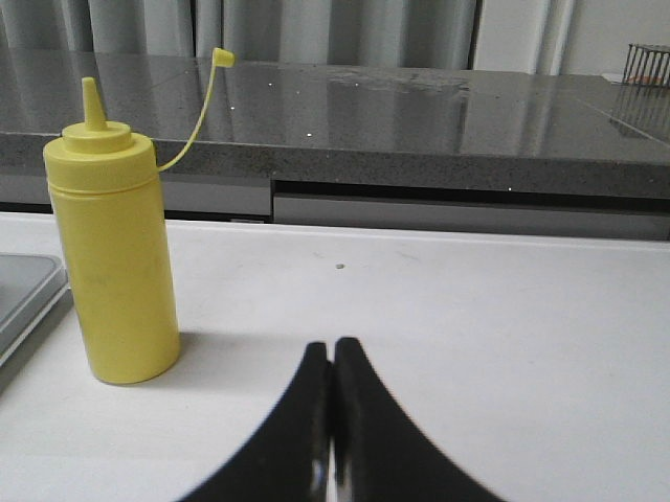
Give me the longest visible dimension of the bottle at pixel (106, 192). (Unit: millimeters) 199 millimeters
